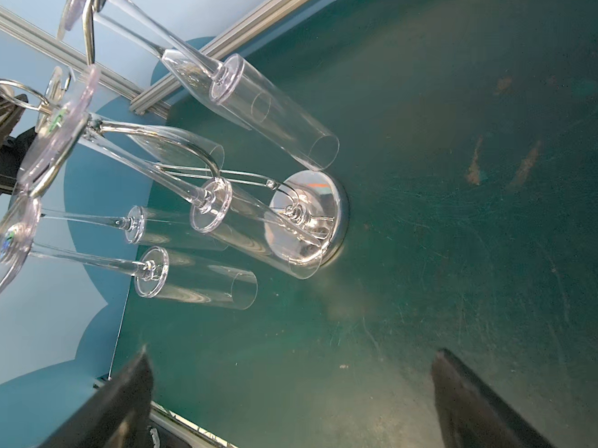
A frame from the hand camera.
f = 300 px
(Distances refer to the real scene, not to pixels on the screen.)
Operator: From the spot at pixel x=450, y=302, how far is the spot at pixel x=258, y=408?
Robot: 30.2cm.
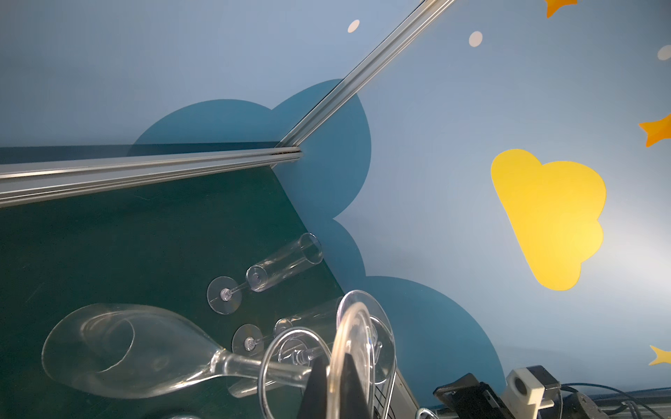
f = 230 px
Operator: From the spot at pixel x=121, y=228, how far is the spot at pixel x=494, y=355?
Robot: 96.5cm.
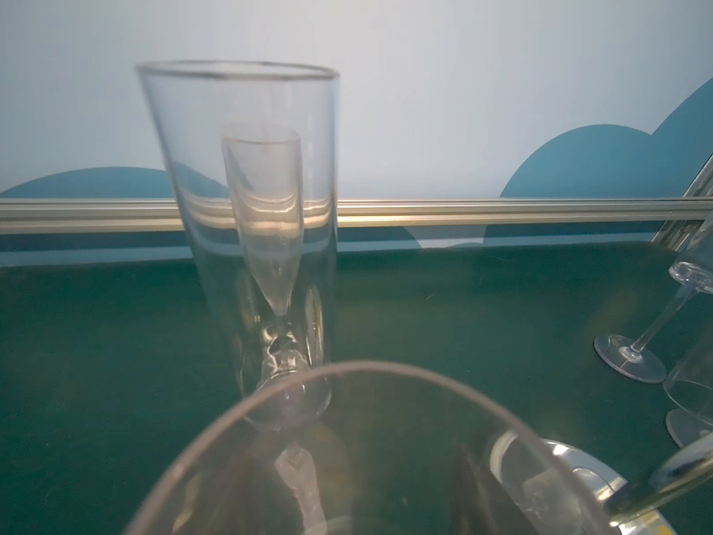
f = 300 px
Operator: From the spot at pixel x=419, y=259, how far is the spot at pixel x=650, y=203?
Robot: 42.9cm.
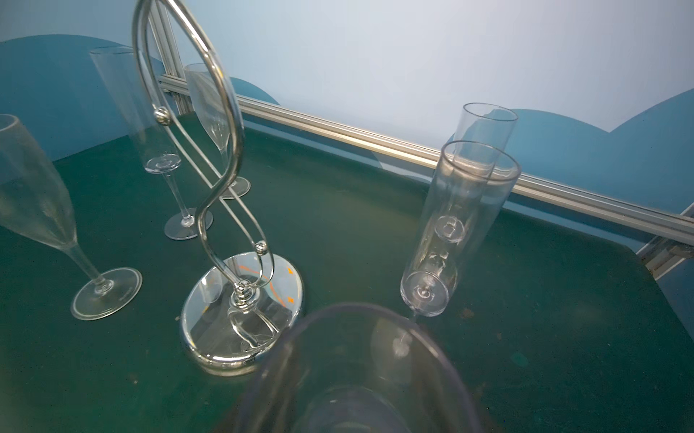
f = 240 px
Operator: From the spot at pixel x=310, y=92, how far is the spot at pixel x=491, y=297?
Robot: 53.4cm.
